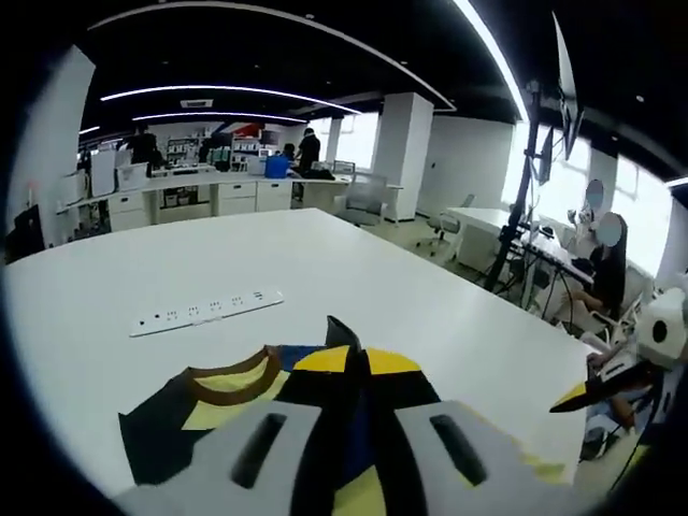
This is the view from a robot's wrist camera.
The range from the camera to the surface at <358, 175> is 2.86 m.
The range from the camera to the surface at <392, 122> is 3.79 m.
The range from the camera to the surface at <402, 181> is 3.97 m.
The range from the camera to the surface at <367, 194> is 2.76 m.
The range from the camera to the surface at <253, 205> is 2.08 m.
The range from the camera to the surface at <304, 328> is 0.33 m.
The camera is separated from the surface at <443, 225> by 2.79 m.
